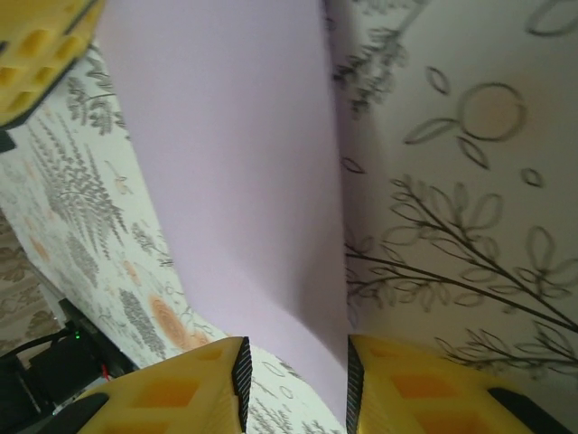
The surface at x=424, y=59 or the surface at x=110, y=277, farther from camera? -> the surface at x=110, y=277
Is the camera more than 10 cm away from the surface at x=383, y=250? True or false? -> false
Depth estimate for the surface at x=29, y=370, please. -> 37.3 cm
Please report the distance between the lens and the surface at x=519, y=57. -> 4.8 cm
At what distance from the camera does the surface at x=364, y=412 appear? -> 7.3 cm
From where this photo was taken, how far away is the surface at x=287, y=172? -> 8.7 cm
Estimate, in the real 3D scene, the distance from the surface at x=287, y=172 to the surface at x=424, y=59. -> 4.0 cm
